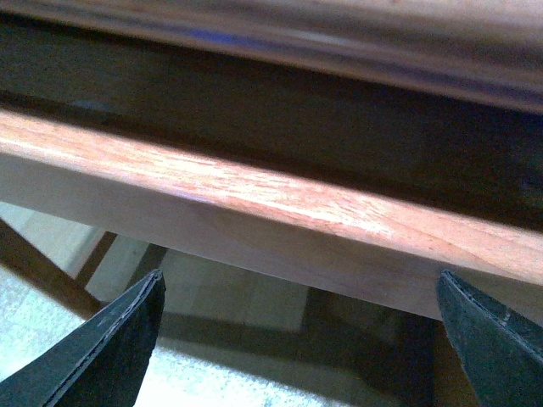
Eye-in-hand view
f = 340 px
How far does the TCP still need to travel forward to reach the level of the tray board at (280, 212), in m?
approx. 0.014 metres
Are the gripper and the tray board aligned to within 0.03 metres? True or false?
true
